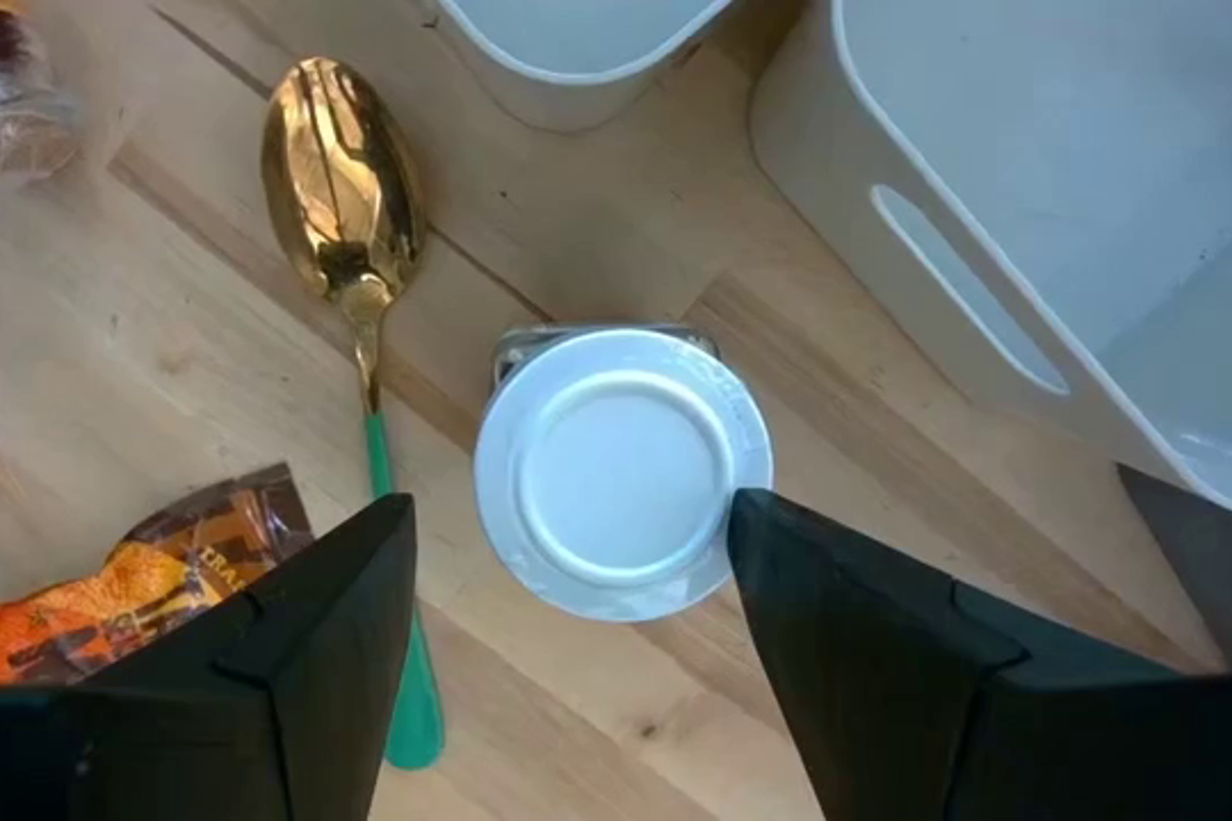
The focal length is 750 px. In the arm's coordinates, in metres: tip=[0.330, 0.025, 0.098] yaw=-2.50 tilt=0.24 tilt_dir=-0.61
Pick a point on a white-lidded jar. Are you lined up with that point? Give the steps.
White-lidded jar: pixel (619, 470)
Where the gripper would land: (588, 533)
Offset right in the picture ≈ 0.004 m
Offset up in the picture ≈ 0.009 m
Picture right, in the arm's axes = (cos(yaw), sin(yaw)) = (cos(-2.50), sin(-2.50)) = (-0.801, -0.598)
Picture up, in the arm's axes = (-sin(yaw), cos(yaw)) = (0.598, -0.801)
Move = offset right × picture right + offset up × picture up = 0.004 × (-0.801, -0.598) + 0.009 × (0.598, -0.801) = (0.002, -0.010) m
Target = tip + move = (0.330, 0.025) + (0.002, -0.010) = (0.332, 0.015) m
Distance to move = √(0.002² + (-0.010)²) = 0.010 m
Lined up (within 0.02 m)? 0.010 < 0.02, so yes
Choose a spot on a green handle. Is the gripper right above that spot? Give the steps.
Green handle: pixel (414, 705)
Where the gripper would land: (588, 533)
Offset right in the picture ≈ -0.049 m
Offset up in the picture ≈ -0.088 m
Picture right, in the arm's axes = (cos(yaw), sin(yaw)) = (cos(-2.50), sin(-2.50)) = (-0.801, -0.598)
Picture up, in the arm's axes = (-sin(yaw), cos(yaw)) = (0.598, -0.801)
Move = offset right × picture right + offset up × picture up = -0.049 × (-0.801, -0.598) + (-0.088) × (0.598, -0.801) = (-0.013, 0.100) m
Target = tip + move = (0.330, 0.025) + (-0.013, 0.100) = (0.317, 0.125) m
Distance to move = √((-0.013)² + 0.100²) = 0.101 m
Lined up (within 0.02 m)? 0.101 ≥ 0.02, so no
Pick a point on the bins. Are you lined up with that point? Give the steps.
Bins: pixel (1071, 208)
Where the gripper would land: (588, 533)
Offset right in the picture ≈ 0.134 m
Offset up in the picture ≈ 0.061 m
Picture right, in the arm's axes = (cos(yaw), sin(yaw)) = (cos(-2.50), sin(-2.50)) = (-0.801, -0.598)
Picture up, in the arm's axes = (-sin(yaw), cos(yaw)) = (0.598, -0.801)
Move = offset right × picture right + offset up × picture up = 0.134 × (-0.801, -0.598) + 0.061 × (0.598, -0.801) = (-0.071, -0.129) m
Target = tip + move = (0.330, 0.025) + (-0.071, -0.129) = (0.259, -0.104) m
Distance to move = √((-0.071)² + (-0.129)²) = 0.147 m
Lined up (within 0.02 m)? 0.147 ≥ 0.02, so no
